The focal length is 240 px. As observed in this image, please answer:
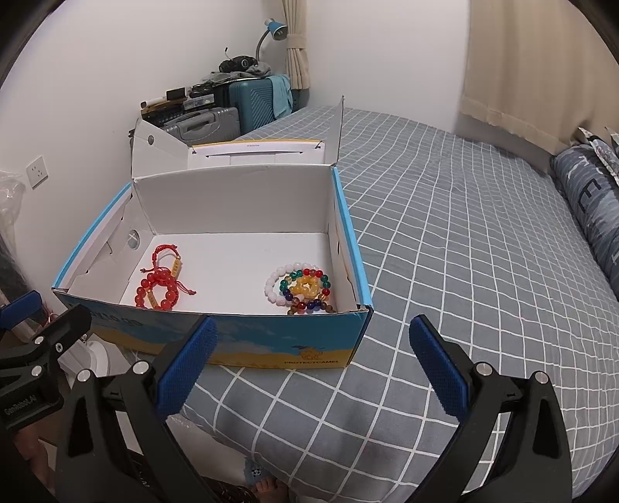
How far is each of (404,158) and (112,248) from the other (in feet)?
2.824

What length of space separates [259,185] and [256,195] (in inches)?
0.73

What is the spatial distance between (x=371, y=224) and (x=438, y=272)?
15.0 cm

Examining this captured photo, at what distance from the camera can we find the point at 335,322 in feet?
0.523

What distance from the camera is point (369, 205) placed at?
48.2 centimetres

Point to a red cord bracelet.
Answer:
(165,255)

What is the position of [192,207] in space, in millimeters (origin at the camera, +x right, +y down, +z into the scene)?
(-200, -72, 347)

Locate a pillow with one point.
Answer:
(588, 201)

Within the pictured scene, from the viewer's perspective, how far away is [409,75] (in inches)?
34.58

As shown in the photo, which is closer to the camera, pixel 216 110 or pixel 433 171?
pixel 433 171

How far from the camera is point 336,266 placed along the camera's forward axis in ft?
0.973

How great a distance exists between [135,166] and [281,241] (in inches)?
11.55

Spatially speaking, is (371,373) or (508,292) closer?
(371,373)

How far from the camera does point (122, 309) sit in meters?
0.145

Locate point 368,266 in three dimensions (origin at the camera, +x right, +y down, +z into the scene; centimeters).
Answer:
(7.5, 2.1, 34.0)

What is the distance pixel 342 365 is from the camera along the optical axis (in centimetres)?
22.5

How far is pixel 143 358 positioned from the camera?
0.228 metres

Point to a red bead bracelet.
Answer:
(157,290)

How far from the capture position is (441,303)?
0.290 m

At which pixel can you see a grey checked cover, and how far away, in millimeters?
[484, 252], 381 millimeters

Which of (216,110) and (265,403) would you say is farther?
(216,110)
